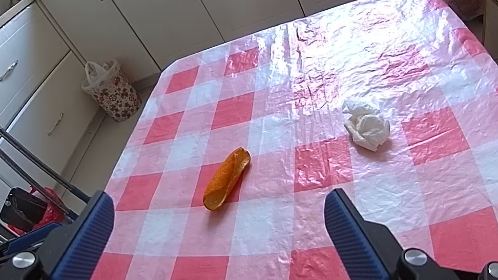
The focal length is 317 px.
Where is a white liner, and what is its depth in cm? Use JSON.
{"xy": [102, 74], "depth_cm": 139.1}
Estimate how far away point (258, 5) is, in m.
1.22
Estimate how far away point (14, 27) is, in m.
1.19
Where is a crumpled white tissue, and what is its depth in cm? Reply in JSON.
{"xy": [367, 125], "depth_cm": 26.1}
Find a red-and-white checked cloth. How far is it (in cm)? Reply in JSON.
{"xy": [476, 231], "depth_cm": 15.4}
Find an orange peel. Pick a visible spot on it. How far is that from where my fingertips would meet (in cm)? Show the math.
Where the fingertips would meet: at (221, 200), depth: about 12.9 cm
Orange peel: at (226, 179), depth: about 30.2 cm
Ahead = object depth - fingertip depth = 30.2 - 12.9 = 17.3 cm
Right of the fingertips: about 0.6 cm
Down from the fingertips: about 2.7 cm
Straight-line distance = sqrt(ahead^2 + right^2 + down^2) = sqrt(17.3^2 + 0.6^2 + 2.7^2) = 17.5 cm
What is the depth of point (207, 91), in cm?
47.0
